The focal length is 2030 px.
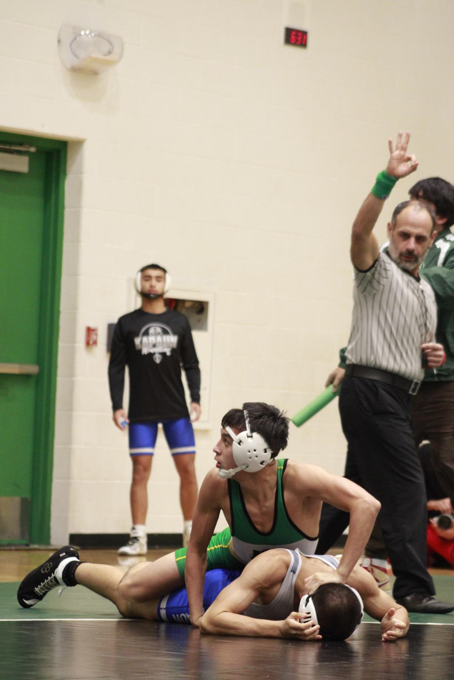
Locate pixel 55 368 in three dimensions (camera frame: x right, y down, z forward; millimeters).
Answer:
(-1171, 193, 13886)

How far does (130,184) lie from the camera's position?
1424 cm

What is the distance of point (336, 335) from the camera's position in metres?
16.1

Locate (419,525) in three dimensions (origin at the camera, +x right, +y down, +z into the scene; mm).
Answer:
(785, 758, 8289)

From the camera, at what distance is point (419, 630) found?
7.44 metres

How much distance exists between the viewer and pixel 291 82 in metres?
15.7

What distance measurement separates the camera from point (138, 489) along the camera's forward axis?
42.5 ft

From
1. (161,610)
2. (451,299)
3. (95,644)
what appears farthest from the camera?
(451,299)

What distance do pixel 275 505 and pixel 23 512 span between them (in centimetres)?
715

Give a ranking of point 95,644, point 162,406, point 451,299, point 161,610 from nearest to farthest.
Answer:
point 95,644
point 161,610
point 451,299
point 162,406

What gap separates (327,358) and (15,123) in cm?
377

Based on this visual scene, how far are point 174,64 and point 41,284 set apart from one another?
1893mm

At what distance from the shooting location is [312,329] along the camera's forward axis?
15.9m

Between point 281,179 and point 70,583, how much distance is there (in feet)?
26.3

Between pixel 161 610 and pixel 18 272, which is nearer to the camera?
pixel 161 610

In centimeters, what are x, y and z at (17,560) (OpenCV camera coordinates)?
(-124, 131, 1208)

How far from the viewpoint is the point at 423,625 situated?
7.74m

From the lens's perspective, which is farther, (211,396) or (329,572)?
(211,396)

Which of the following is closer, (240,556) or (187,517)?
(240,556)

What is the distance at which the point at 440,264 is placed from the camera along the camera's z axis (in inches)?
374

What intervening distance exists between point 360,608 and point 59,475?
7.52m

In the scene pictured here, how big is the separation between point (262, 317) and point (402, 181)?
211 cm

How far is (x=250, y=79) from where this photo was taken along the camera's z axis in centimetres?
1530
